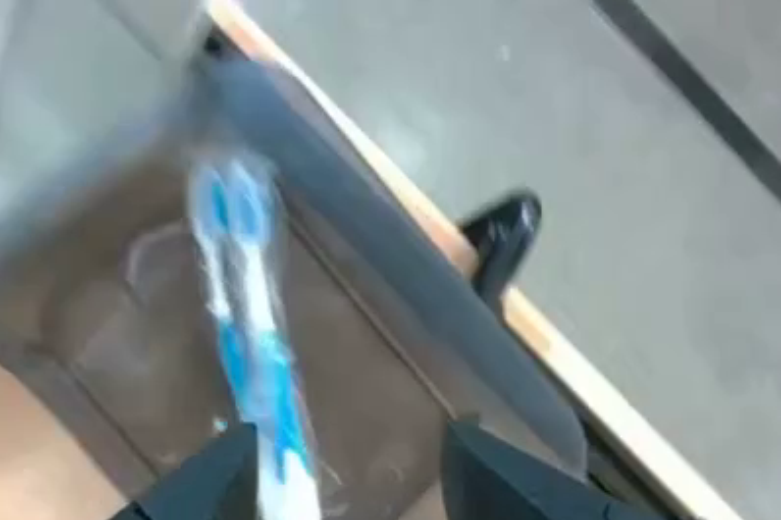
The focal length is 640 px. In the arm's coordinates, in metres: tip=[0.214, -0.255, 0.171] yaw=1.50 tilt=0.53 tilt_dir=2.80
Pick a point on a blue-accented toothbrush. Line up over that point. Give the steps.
Blue-accented toothbrush: pixel (267, 391)
Spot straight below the gripper: (274, 446)
Offset right in the picture ≈ -0.002 m
Offset up in the picture ≈ 0.021 m
Picture right, in the arm's axes = (cos(yaw), sin(yaw)) = (cos(1.50), sin(1.50)) = (0.071, 0.997)
Picture up, in the arm's axes = (-sin(yaw), cos(yaw)) = (-0.997, 0.071)
Move = offset right · picture right + offset up · picture up = -0.002 · (0.071, 0.997) + 0.021 · (-0.997, 0.071) = (-0.021, -0.001) m
Goal = tip + move = (0.214, -0.255) + (-0.021, -0.001) = (0.193, -0.256) m
Length of the move = √((-0.021)² + (-0.001)²) = 0.021 m
Lined up before moving (within 0.02 m)? 0.021 ≥ 0.02, so no
